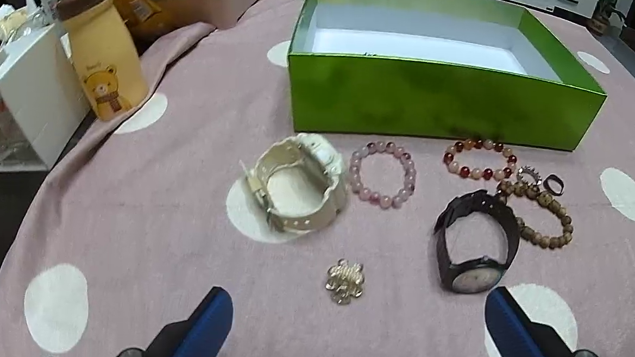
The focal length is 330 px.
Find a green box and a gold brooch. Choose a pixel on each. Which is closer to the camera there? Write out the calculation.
Green box: pixel (371, 76), depth ~ 22.6 cm
Gold brooch: pixel (344, 285), depth ~ 18.2 cm
Depths: 18.2 < 22.6
Answer: gold brooch
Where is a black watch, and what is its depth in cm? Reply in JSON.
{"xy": [476, 275], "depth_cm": 17.9}
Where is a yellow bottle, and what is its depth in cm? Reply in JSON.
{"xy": [105, 59], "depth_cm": 22.7}
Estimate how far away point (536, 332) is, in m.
0.080
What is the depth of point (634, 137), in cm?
32.2
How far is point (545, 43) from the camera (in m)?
0.316
